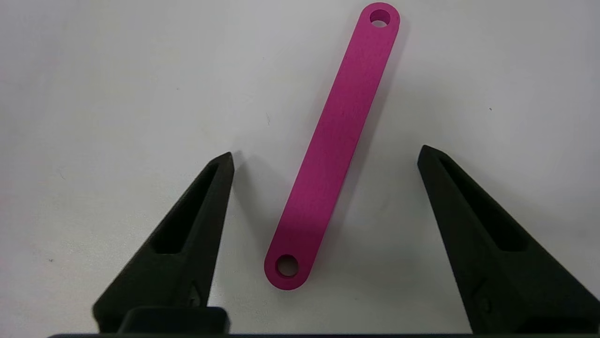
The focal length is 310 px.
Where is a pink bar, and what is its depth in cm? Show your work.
Position in the image: (328, 157)
Edge pixels: (312, 138), (353, 153)
Size in pixels = √((353 − 312)² + (153 − 138)²) = 44 px
Actual size ≈ 1.8 cm
Distance = focal length × actual size / size in pixels = 310 × 1.8 / 44 = 12.7 cm
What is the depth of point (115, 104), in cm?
14.5
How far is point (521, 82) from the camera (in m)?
0.135
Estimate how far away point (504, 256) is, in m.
0.075
